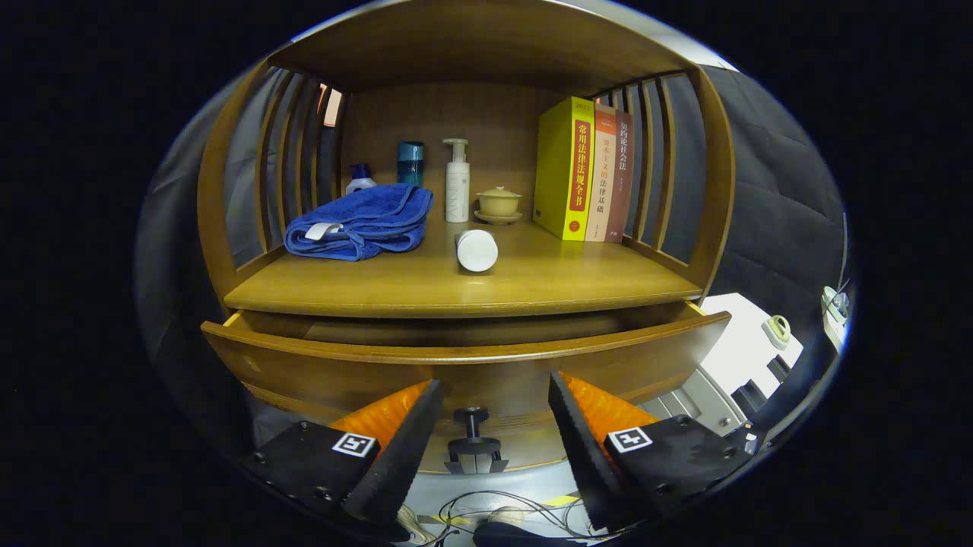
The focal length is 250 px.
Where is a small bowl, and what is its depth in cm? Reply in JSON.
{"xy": [498, 200], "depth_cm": 40.9}
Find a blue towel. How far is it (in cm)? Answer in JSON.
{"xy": [380, 211], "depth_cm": 26.6}
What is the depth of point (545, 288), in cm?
21.0
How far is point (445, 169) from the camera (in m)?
0.420
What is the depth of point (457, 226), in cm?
42.3
